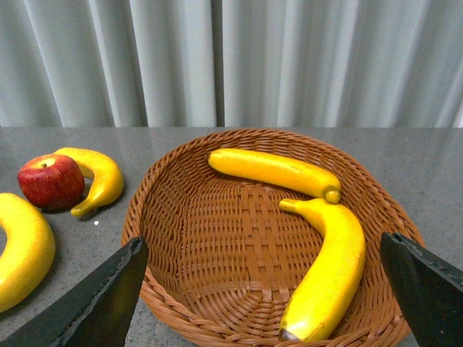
If this image loads line by line from the top down, which of the banana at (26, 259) or the largest apple appears on screen first?

The largest apple

If this photo were rotated 180 degrees, which side would the largest apple be on, right or left?

Right

